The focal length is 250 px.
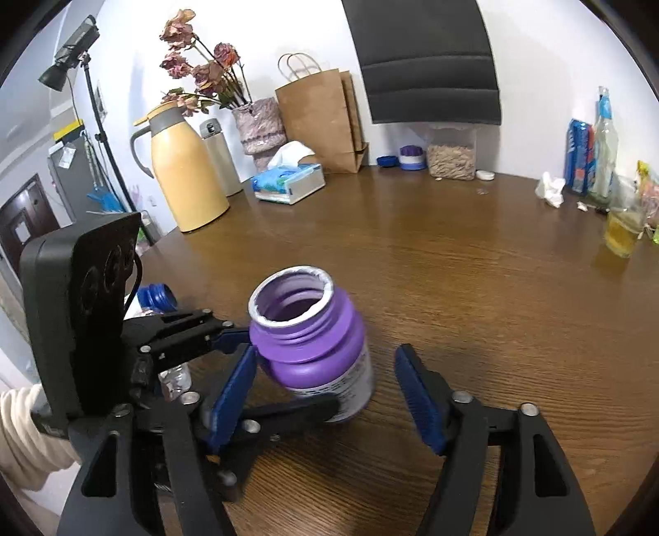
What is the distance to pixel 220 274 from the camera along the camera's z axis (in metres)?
0.341

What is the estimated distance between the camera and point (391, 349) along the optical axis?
19.4 cm

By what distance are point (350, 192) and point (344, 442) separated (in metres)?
0.424

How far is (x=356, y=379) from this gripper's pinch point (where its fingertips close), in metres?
0.024

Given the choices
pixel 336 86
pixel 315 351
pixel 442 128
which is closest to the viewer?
pixel 315 351

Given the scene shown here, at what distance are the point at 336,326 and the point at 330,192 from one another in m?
0.420

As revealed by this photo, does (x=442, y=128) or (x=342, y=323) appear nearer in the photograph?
(x=342, y=323)

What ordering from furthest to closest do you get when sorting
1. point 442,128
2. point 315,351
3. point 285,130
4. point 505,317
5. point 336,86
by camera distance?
point 285,130 > point 336,86 > point 442,128 > point 505,317 > point 315,351

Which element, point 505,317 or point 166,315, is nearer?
point 166,315

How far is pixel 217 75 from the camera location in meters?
0.418

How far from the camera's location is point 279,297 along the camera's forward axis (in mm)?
134

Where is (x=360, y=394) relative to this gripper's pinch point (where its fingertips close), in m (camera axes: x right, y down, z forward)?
(0.020, 0.035, 0.015)

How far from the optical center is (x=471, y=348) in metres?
0.174

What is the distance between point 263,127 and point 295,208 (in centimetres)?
30.2

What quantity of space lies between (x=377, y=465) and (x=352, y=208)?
366 mm

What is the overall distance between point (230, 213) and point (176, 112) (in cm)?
28.2

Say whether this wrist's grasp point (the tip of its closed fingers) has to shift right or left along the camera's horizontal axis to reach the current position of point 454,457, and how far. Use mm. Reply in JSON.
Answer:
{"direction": "right", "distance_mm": 30}

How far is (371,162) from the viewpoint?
592 millimetres

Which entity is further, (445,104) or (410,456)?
(445,104)

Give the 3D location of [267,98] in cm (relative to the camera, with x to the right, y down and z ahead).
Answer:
(-15.3, -47.0, 52.7)

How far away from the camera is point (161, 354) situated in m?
0.121

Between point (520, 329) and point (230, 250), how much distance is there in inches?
15.85

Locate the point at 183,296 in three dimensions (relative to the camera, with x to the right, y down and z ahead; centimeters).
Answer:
(-20.6, 2.5, 32.4)

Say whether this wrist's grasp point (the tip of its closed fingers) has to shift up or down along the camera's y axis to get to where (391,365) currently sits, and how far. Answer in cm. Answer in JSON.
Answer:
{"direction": "down", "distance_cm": 3.0}

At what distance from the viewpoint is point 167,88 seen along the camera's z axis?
2.283 feet

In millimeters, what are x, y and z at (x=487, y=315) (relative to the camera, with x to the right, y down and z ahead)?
(144, 33, 192)

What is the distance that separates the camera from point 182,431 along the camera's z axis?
4.9 centimetres
